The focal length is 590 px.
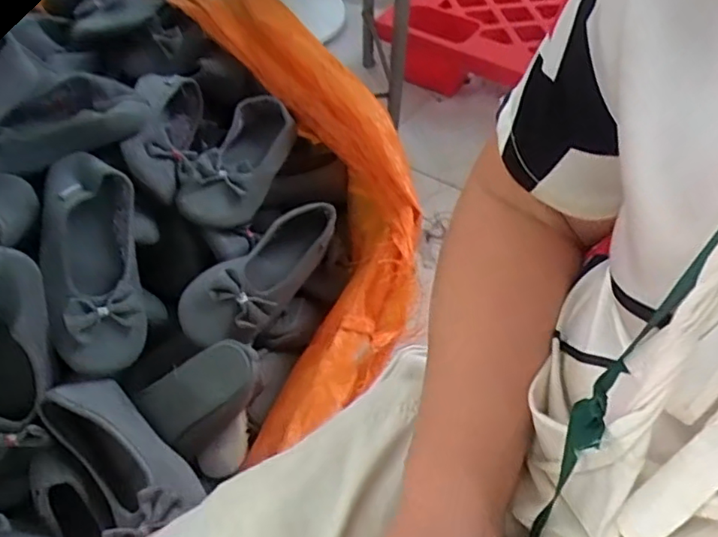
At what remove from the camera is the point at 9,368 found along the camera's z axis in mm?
566

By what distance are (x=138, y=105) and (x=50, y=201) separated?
0.581ft

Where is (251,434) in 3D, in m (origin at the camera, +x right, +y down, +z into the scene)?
(-0.121, 0.187, 0.659)

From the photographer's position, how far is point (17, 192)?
624 mm

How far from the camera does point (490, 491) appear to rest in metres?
0.278

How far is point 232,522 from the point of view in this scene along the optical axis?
321mm

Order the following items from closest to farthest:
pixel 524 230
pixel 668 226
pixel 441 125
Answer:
pixel 668 226 → pixel 524 230 → pixel 441 125

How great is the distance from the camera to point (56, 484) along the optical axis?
1.874 ft

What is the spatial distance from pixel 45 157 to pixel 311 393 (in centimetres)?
43.1

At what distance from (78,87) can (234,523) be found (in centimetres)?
60.4

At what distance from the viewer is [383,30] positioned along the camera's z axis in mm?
1282

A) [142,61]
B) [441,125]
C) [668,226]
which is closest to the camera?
[668,226]

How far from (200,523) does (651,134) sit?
29.5 centimetres

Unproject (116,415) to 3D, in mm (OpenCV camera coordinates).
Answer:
(-246, 149, 594)

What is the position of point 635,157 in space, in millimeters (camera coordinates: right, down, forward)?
(93, -37, 197)

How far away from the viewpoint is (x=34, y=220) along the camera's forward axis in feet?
2.046

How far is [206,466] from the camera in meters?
0.650

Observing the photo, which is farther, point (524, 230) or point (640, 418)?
point (524, 230)

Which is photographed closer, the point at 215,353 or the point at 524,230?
the point at 524,230

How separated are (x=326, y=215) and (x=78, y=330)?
1.038 ft

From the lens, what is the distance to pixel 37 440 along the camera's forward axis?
0.587 metres

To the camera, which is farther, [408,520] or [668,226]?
[408,520]

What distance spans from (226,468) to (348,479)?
35.9cm
